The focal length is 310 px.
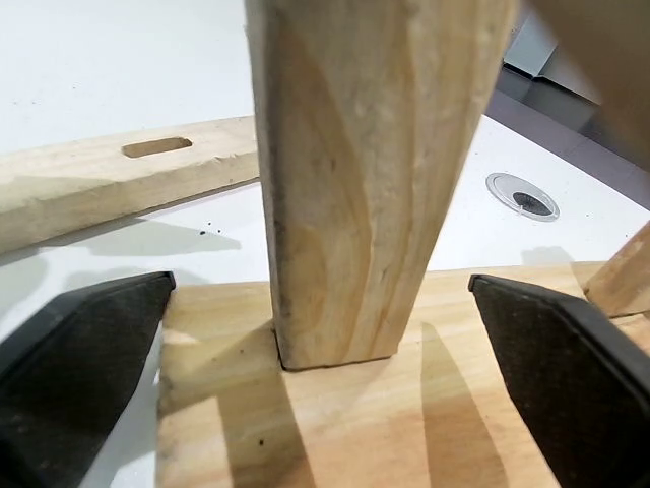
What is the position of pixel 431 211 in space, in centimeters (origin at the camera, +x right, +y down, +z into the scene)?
(2.4, -1.1, 6.8)

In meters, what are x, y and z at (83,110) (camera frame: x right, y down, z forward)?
(-0.142, -0.090, 0.182)

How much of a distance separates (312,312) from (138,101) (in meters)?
0.205

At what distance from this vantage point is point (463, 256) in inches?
6.97

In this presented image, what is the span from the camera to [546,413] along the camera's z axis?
67 mm

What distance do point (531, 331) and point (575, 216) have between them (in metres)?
0.239

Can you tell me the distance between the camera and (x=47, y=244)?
0.120 meters

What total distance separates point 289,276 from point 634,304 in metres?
0.157

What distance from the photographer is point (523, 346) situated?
7.3 cm

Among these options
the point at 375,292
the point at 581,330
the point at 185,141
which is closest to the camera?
the point at 581,330

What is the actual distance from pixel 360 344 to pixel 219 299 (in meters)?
0.050

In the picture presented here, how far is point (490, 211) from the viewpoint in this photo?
0.726 ft

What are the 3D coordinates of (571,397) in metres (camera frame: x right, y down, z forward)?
(0.049, 0.027, 0.060)

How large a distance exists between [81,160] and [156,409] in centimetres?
11.0

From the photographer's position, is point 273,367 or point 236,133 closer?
point 273,367

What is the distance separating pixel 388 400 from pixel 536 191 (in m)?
0.252

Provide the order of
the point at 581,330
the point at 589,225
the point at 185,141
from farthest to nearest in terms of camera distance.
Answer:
the point at 589,225, the point at 185,141, the point at 581,330

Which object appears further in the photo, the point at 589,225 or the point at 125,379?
the point at 589,225

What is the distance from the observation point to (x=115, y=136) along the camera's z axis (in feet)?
0.475

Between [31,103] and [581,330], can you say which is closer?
[581,330]

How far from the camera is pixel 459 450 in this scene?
85 millimetres

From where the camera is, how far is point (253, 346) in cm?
9.6

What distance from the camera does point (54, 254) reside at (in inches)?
4.61
